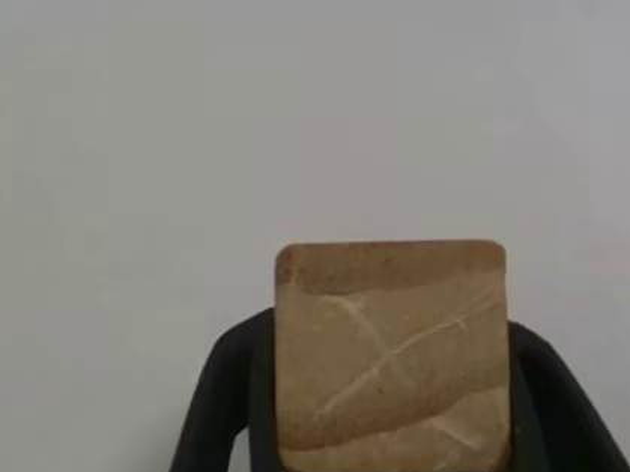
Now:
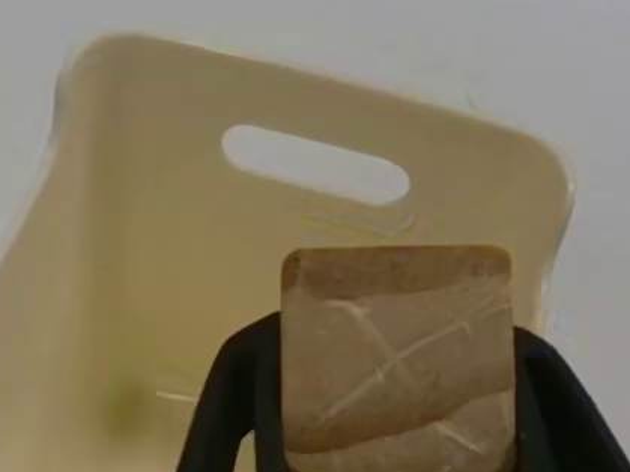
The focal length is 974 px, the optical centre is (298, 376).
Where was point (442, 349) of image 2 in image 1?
moved
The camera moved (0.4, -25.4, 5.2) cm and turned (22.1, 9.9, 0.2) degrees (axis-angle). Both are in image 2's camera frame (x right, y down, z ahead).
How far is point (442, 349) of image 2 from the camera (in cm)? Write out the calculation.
Same point in image 1: it moved, so can't triangulate
Estimated depth: about 10.9 cm
